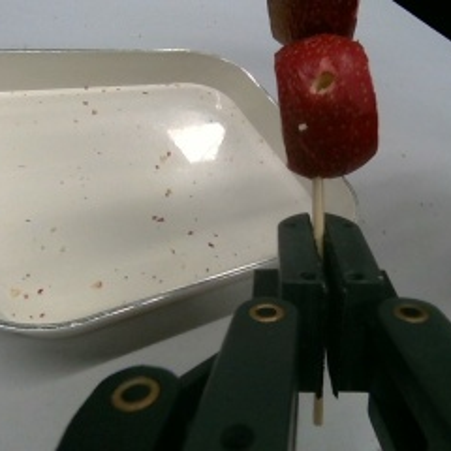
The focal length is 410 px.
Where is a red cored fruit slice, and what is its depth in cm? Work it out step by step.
Position in the image: (320, 23)
Endpoints: (271, 22), (356, 22)
Size in the image = 356 - 271 = 85 px
Actual size ≈ 1.9 cm
Depth = focal length * actual size / size in the image = 410 * 1.9 / 85 = 9.2 cm
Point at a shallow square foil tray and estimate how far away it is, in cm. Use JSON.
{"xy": [115, 186], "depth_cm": 16.9}
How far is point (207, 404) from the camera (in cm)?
5.1
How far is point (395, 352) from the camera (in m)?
0.062
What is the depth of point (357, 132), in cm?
8.3
